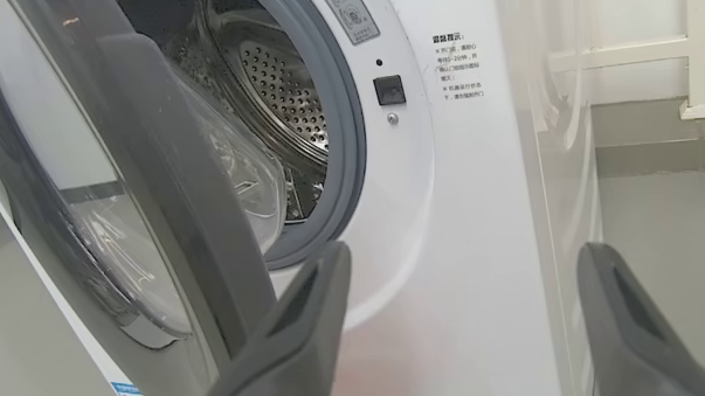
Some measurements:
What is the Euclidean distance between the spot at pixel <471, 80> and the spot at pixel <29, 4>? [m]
My estimate is 0.248m.
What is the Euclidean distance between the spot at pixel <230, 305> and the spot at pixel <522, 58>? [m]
My estimate is 0.262m.
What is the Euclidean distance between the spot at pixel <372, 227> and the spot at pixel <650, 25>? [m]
My estimate is 0.858m.
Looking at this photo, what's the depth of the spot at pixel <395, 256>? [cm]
Somewhere near 49.5cm.
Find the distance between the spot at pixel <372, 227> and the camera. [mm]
The spot at pixel <372, 227> sits about 496mm away.
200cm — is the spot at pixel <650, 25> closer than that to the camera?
yes
